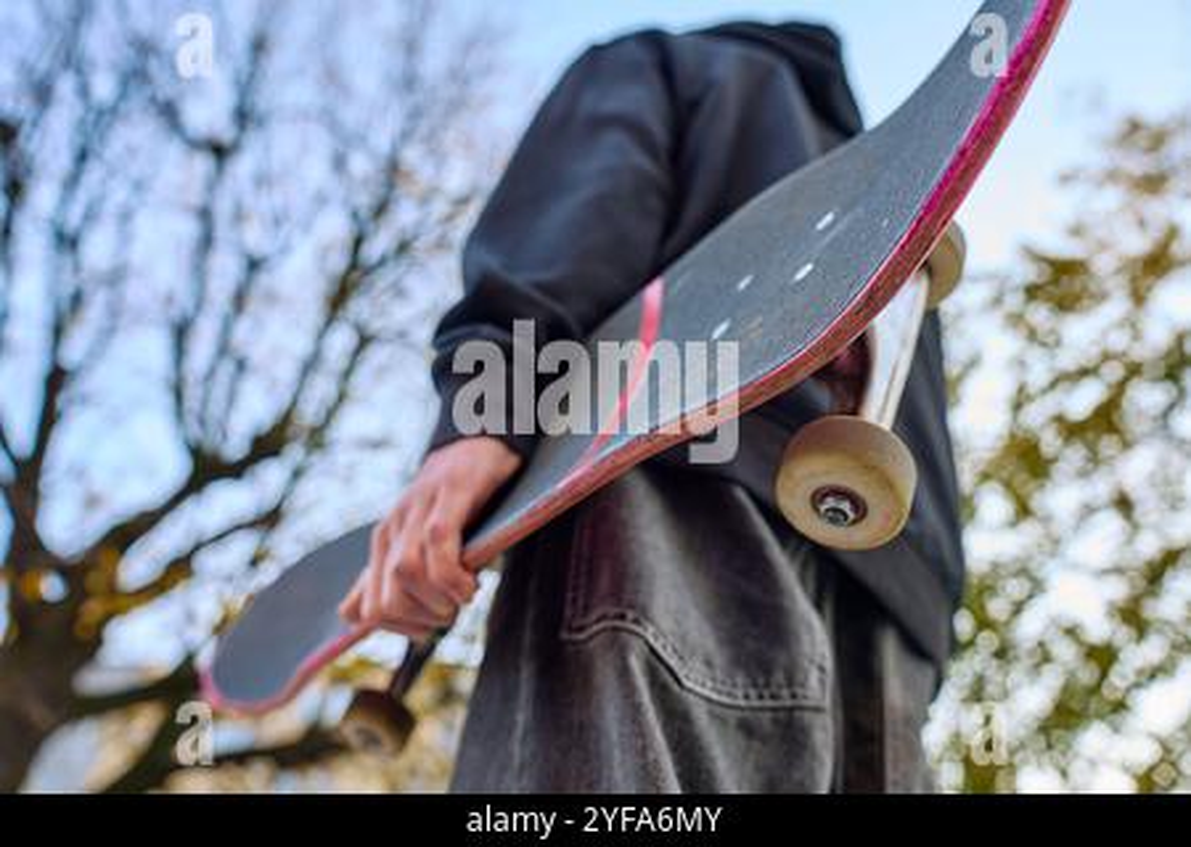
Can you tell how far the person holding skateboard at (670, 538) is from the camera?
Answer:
153 centimetres.
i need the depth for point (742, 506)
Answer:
155 centimetres.
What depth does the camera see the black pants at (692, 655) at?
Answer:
148 centimetres.
